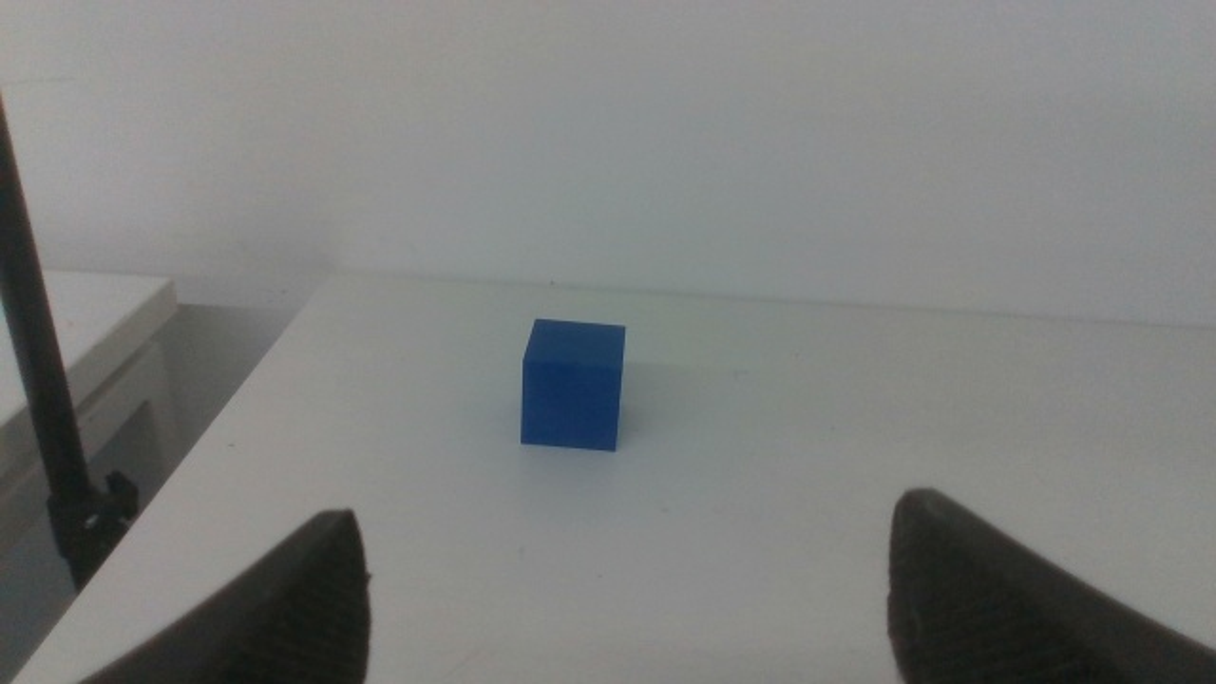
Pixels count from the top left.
Q1. Seen from the wrist camera, is moving the blue cube at pixel (x=576, y=350) toward the thin black pole at pixel (x=27, y=310) a move to the right or to the left?
A1. Left.

Q2. Is the 10 centimetres finger gap too small to fit the blue cube at pixel (x=576, y=350)? Reply YES or NO.
A2. NO.

Q3. In the wrist camera image, does the blue cube at pixel (x=576, y=350) need to be moved right or left to be at the dark stand pole at pixel (x=90, y=513)?
A3. Left.

Q4. As the frame is displayed, does the dark stand pole at pixel (x=90, y=513) sit down or up from the blue cube at pixel (x=576, y=350)?
A4. Down.

Q5. To get to the thin black pole at pixel (x=27, y=310), what vertical direction in the photo does the dark stand pole at pixel (x=90, y=513) need to move in?
A5. Up.

